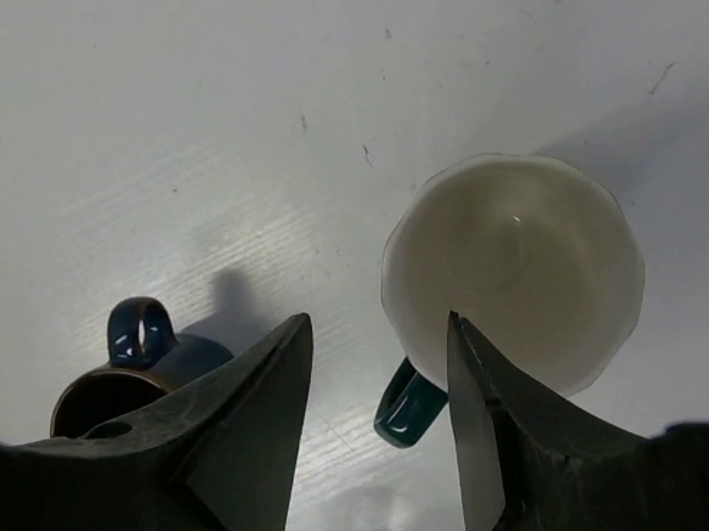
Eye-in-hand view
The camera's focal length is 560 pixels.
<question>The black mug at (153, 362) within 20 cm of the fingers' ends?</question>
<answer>yep</answer>
